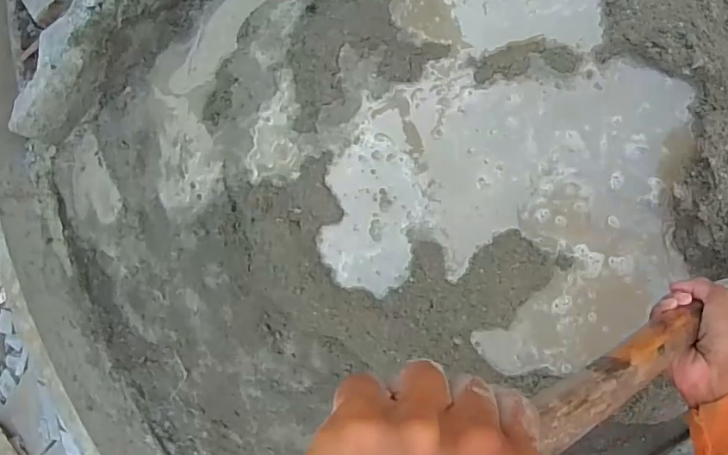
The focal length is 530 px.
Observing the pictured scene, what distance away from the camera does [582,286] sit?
2.520ft

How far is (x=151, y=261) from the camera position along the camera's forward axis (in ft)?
4.038

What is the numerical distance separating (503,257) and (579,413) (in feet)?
1.865

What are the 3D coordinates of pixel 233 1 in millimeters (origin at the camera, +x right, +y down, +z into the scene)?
(-317, -508, 1114)

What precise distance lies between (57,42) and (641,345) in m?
1.269

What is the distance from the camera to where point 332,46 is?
2.799ft

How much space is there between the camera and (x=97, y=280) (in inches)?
50.20

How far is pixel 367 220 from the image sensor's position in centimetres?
87.0

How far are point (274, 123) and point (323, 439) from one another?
81.7 centimetres

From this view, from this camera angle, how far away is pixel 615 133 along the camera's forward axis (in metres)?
0.727

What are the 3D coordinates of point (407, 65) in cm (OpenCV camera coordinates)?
(6.6, -25.9, 82.4)

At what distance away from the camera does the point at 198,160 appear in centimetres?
115.8

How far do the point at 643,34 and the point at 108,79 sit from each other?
46.26 inches

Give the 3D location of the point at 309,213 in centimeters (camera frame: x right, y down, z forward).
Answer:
(-9.3, -2.4, 89.3)

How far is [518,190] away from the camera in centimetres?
78.6

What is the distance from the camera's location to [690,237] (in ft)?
2.229
